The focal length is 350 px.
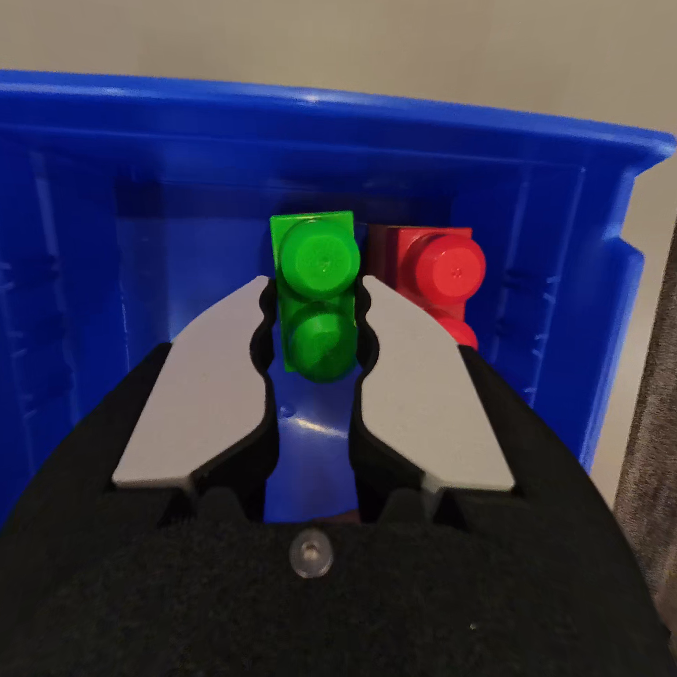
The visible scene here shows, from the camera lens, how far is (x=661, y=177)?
0.723 ft

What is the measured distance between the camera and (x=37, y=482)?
0.060 meters

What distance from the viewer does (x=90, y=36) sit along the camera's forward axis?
0.482 ft

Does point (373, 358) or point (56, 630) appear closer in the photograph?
point (56, 630)

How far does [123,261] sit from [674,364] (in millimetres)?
1540

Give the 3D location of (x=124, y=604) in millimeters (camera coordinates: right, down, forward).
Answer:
(-27, 33, 46)

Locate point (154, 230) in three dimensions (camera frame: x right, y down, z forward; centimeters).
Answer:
(-9.8, -5.8, 17.7)

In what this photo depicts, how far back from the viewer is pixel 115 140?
0.354 feet

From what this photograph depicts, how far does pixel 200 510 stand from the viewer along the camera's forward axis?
5.9cm

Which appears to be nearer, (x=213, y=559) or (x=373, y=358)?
(x=213, y=559)

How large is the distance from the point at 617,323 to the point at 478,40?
162mm

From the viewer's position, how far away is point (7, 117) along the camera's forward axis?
0.087 m

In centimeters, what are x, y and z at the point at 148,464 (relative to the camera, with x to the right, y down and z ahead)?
(-3.5, 2.3, 6.5)

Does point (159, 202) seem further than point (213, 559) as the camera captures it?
Yes

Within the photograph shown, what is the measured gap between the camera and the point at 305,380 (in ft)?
0.728

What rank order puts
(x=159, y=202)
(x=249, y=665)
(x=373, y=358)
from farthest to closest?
(x=159, y=202)
(x=373, y=358)
(x=249, y=665)

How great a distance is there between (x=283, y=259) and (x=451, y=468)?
81 millimetres

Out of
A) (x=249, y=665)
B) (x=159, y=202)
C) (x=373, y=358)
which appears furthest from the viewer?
(x=159, y=202)

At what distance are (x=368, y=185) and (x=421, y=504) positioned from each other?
0.149 metres

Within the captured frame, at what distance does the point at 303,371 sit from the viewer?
132 millimetres

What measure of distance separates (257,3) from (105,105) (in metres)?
0.128

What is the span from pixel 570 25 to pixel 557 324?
0.171m

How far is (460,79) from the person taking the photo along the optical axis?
183mm
